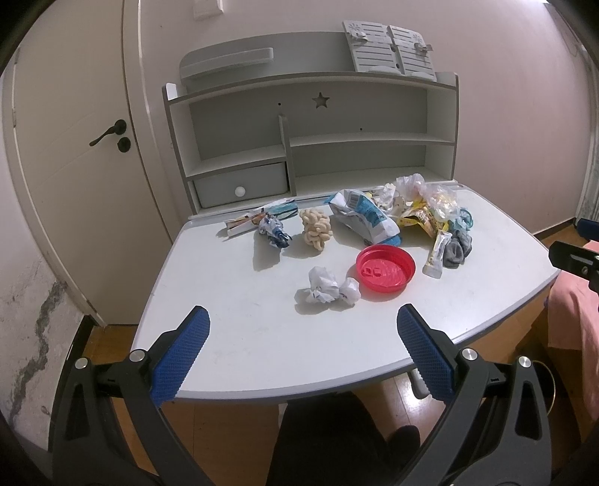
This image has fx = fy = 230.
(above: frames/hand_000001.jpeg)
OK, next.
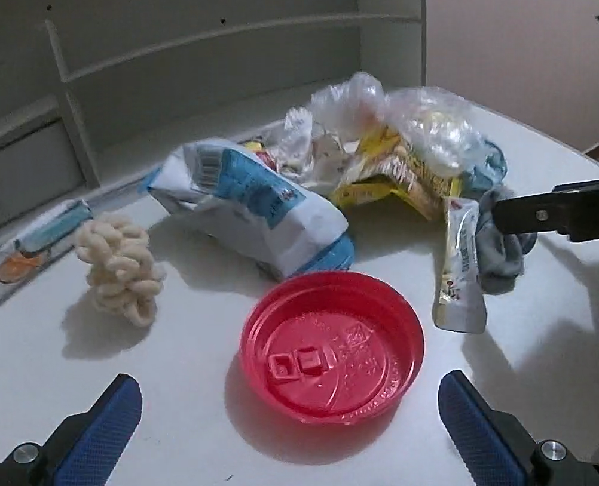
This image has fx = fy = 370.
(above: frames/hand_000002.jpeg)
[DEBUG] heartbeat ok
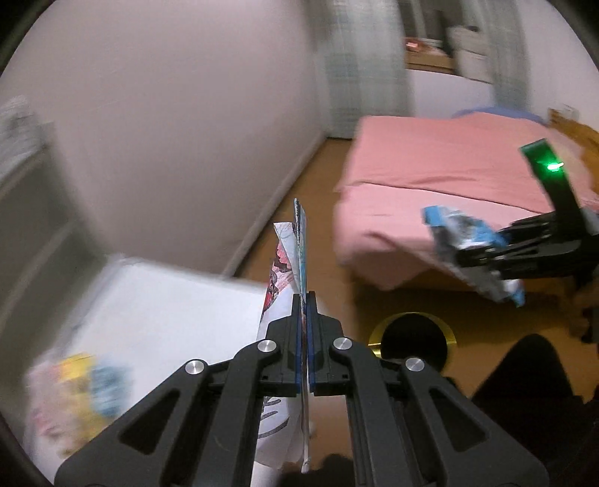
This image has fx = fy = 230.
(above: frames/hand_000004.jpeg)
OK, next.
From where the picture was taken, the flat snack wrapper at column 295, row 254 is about 130 mm away.
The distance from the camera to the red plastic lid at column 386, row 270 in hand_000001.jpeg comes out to 315 mm.
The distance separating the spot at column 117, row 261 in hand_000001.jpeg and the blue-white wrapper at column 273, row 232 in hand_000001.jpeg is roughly 869 mm.
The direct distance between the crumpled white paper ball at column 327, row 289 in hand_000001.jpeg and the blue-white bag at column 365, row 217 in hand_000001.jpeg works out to 154 mm.
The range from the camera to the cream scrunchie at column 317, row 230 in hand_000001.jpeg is 350 mm.
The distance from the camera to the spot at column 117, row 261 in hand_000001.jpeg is 764 mm.
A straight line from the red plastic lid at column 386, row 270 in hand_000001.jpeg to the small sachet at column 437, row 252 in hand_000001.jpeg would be 92 mm long.
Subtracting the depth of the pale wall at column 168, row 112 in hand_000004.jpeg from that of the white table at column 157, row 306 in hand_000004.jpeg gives -353 mm.
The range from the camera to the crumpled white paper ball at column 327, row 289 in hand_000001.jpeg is 267 mm.
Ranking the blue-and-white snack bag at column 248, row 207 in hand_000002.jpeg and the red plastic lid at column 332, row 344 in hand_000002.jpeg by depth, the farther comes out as the blue-and-white snack bag.
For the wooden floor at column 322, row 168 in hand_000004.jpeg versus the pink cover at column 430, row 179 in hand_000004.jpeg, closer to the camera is the pink cover.
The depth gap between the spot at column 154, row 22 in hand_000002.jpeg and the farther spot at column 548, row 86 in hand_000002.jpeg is 669 mm.
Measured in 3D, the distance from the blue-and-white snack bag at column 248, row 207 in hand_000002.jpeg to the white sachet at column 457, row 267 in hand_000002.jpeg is 128 mm.
